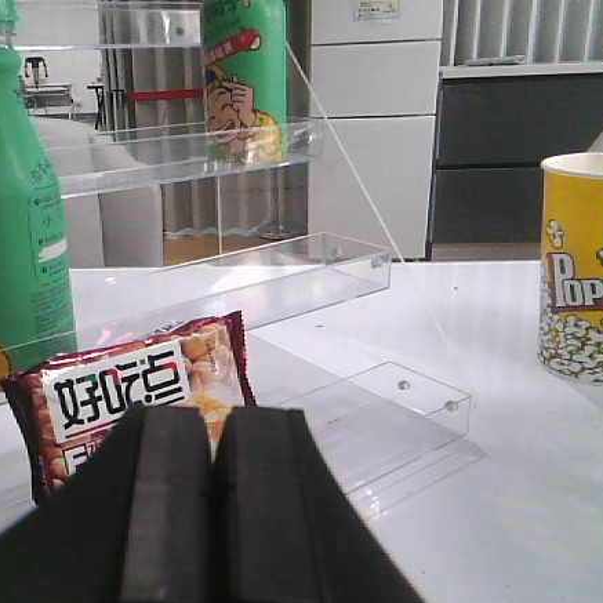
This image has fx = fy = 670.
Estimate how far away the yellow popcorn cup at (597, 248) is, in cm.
57.6
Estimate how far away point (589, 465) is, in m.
0.461
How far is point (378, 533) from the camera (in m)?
0.406
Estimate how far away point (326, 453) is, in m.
0.488
